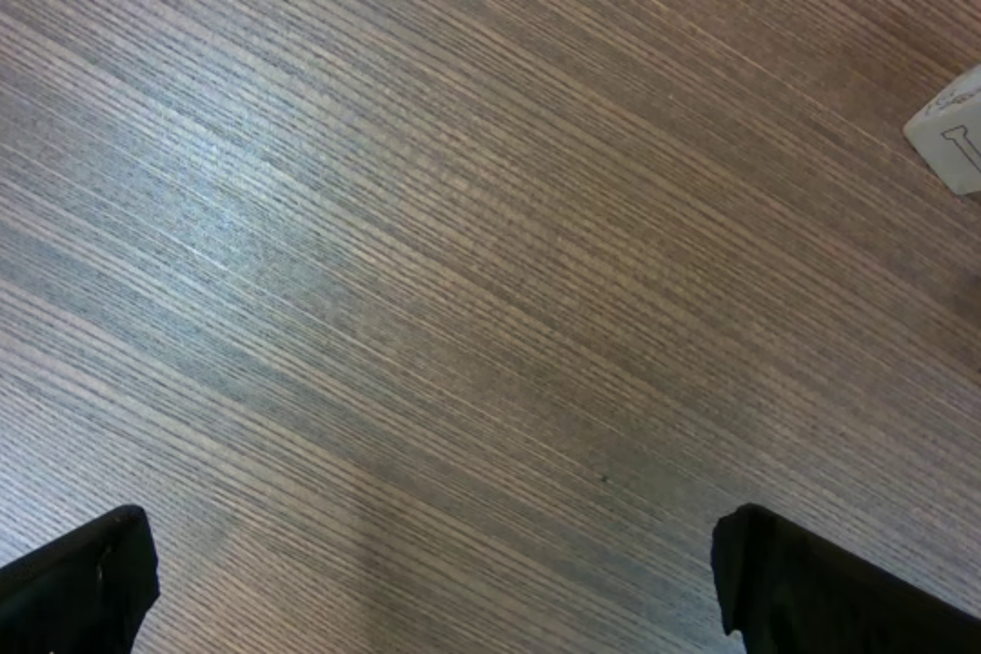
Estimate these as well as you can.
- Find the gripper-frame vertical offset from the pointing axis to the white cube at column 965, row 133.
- 4.8 cm up
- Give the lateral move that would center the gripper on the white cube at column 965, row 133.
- 15.8 cm to the right
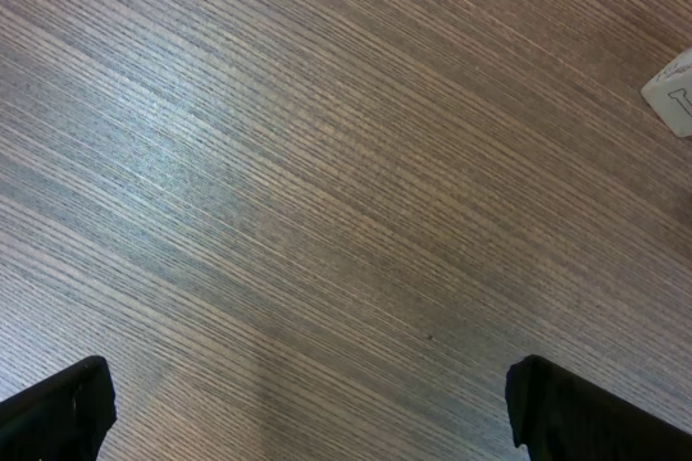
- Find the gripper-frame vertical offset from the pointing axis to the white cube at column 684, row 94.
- 4.8 cm up
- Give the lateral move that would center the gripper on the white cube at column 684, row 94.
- 15.8 cm to the right
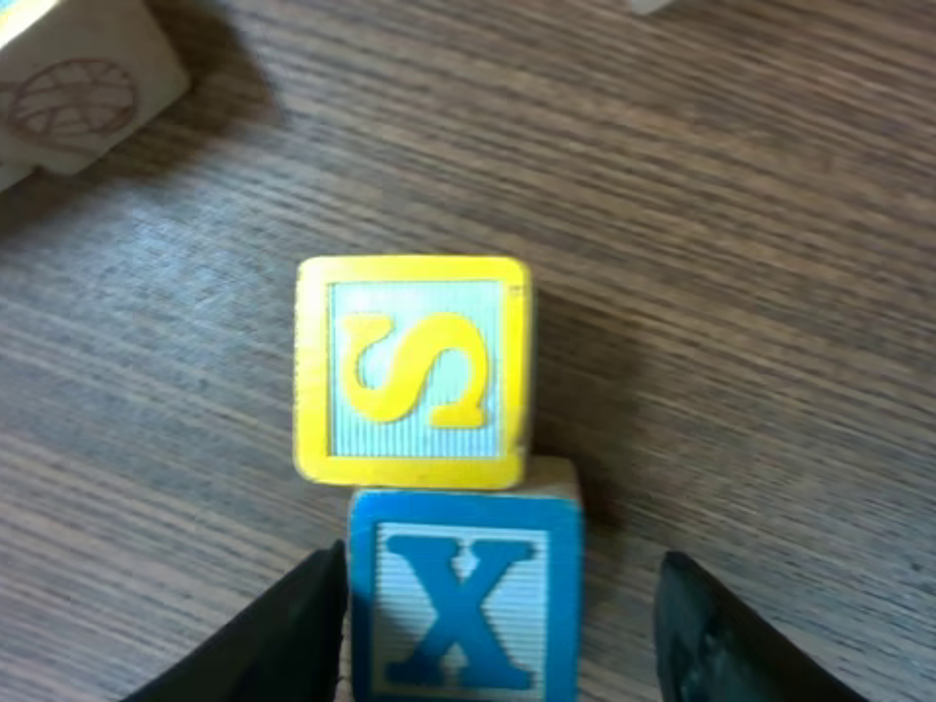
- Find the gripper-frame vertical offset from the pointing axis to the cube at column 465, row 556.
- 1.4 cm up
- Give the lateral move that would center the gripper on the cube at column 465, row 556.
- 0.4 cm to the left
